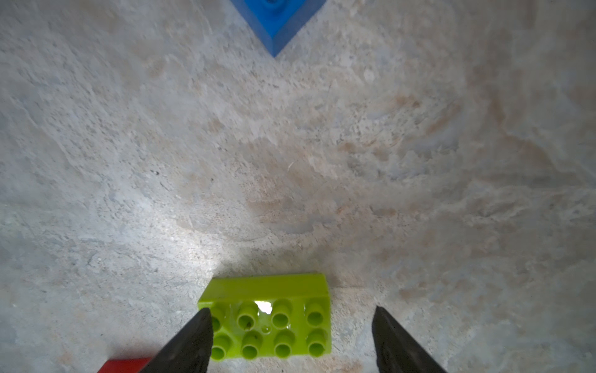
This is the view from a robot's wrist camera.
Give the sideways, vertical and forward/back distances from the fingertips to the lime brick @ [268, 322].

11 mm to the left; 10 mm down; 4 mm forward

